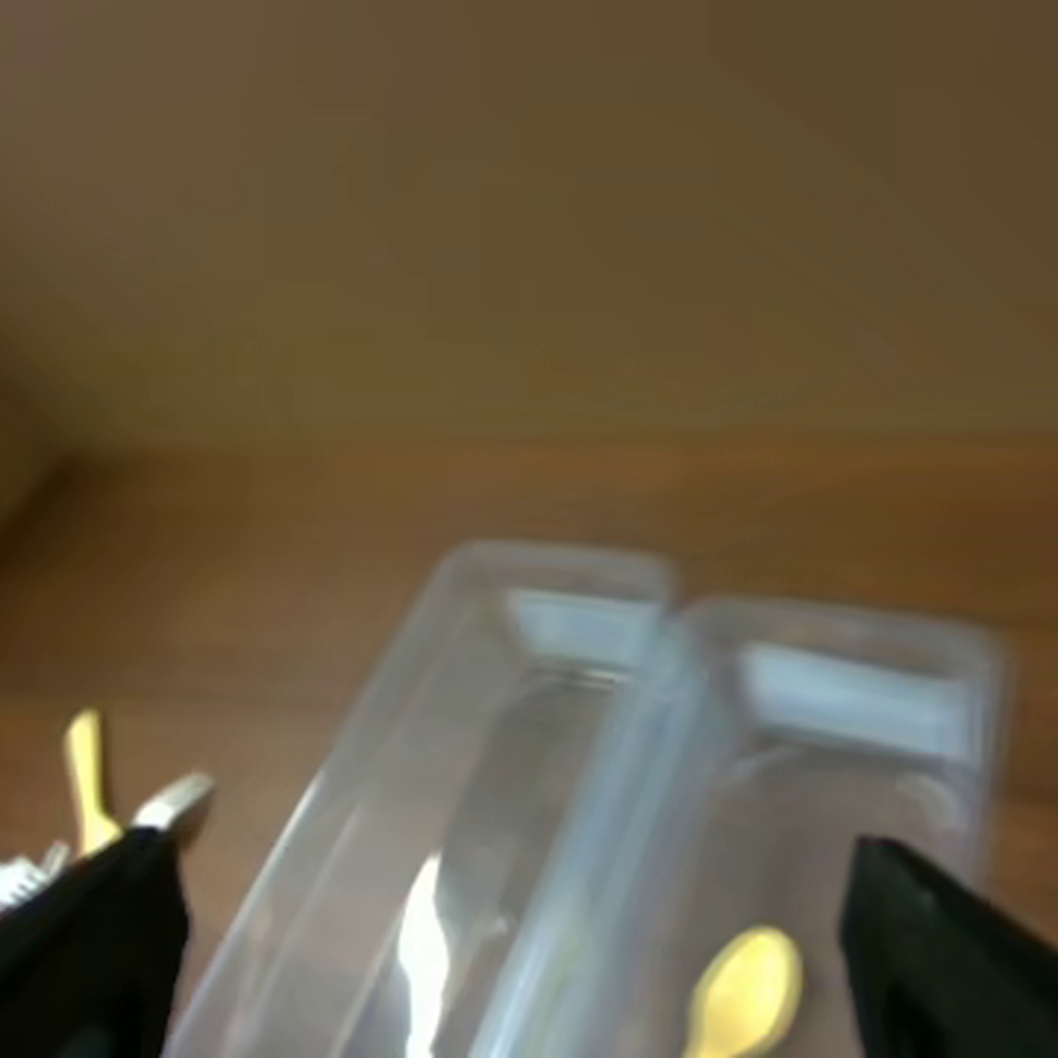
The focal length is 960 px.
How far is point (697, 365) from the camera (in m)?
0.587
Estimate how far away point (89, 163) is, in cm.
64.8
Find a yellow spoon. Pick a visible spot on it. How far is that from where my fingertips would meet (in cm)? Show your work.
Where the fingertips would meet: pixel (509, 875), depth ≈ 9.5 cm
Yellow spoon: pixel (745, 997), depth ≈ 38.1 cm
Ahead = object depth - fingertip depth = 38.1 - 9.5 = 28.6 cm
Right of the fingertips ≈ 9.4 cm
Down from the fingertips ≈ 15.5 cm
Total distance = √(ahead² + right² + down²) = √(28.6² + 9.4² + 15.5²) = 33.9 cm
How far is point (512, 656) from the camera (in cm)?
53.8
